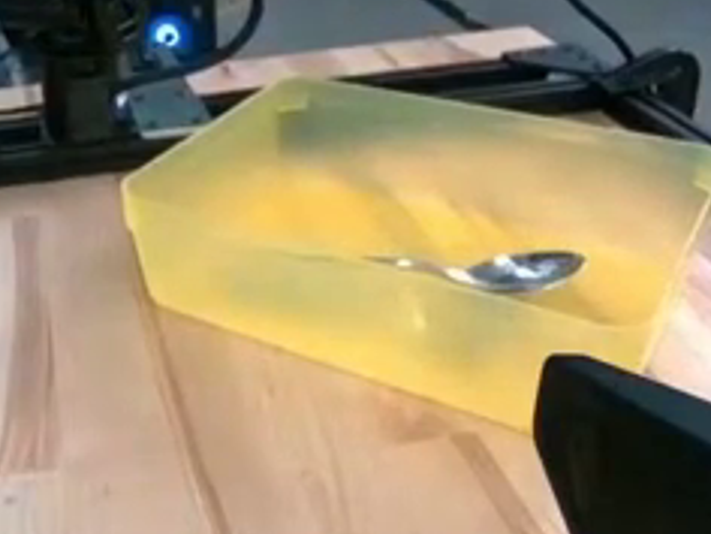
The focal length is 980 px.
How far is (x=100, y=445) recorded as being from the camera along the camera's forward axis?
1.383 feet

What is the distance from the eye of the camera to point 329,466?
0.421 m

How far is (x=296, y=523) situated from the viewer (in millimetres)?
391

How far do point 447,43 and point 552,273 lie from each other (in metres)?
0.395

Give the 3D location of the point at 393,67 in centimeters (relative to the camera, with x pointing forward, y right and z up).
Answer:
(81.5, 2.6, 15.9)

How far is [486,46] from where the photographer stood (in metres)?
0.849

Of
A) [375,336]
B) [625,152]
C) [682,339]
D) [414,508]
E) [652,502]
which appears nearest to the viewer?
[652,502]

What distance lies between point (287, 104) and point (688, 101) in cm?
30.9

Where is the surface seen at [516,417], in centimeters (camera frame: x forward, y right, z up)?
(44.3, 6.5, -6.3)

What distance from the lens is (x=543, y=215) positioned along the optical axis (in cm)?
58.2

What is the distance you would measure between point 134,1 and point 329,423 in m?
0.319

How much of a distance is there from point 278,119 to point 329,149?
3.8cm

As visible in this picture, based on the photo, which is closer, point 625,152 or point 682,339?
point 682,339

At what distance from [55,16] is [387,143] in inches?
8.48

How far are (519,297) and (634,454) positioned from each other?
443 millimetres

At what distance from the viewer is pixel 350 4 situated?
3634 millimetres

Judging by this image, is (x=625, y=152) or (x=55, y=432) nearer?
(x=55, y=432)

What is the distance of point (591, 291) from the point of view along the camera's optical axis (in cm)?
54.2

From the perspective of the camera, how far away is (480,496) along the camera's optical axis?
0.412 meters

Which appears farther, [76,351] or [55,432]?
[76,351]

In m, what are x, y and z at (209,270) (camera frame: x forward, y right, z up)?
(0.481, -0.072, -0.001)

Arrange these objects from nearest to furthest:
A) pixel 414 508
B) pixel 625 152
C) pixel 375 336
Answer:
pixel 414 508 → pixel 375 336 → pixel 625 152

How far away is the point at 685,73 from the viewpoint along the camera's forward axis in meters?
0.752
